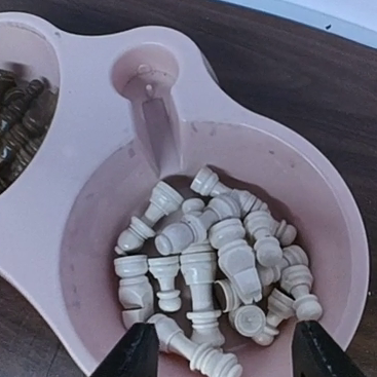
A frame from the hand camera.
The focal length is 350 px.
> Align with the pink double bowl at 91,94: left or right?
Hmm, left.
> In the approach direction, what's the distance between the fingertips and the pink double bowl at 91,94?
The pink double bowl at 91,94: 91 mm.
